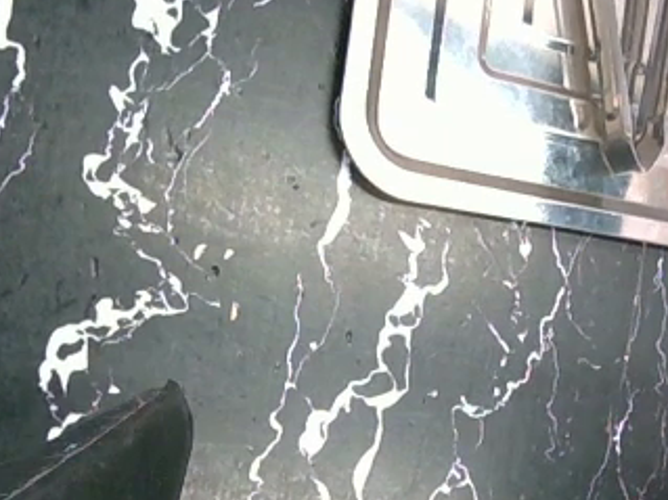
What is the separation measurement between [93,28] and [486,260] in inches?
7.58

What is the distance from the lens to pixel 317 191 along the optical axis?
0.360 m

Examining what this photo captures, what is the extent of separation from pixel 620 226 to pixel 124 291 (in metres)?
0.231

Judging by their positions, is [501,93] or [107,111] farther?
[501,93]

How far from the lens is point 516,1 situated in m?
0.386

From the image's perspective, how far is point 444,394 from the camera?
37.4 cm

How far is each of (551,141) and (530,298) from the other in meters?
0.076

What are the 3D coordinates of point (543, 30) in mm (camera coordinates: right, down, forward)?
(100, -105, 389)

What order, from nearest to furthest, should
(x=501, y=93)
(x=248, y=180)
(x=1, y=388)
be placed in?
(x=1, y=388)
(x=248, y=180)
(x=501, y=93)

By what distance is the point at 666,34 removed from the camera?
392 mm

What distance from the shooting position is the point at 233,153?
35.1 cm

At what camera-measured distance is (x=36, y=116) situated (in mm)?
333

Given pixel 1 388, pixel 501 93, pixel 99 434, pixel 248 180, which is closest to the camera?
pixel 99 434

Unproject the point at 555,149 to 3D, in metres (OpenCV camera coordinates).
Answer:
(0.107, -0.048, 0.390)

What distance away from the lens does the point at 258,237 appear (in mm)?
354

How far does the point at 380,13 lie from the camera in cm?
36.4

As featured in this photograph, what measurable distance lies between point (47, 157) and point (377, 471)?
18.9 cm

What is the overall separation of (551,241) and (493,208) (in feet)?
0.130

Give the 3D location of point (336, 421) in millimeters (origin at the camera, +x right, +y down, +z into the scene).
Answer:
(1, 75, 360)

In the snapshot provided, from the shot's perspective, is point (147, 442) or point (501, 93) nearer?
point (147, 442)

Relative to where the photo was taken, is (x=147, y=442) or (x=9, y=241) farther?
(x=9, y=241)

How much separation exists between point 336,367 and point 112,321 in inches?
3.71

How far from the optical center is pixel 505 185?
1.248 ft
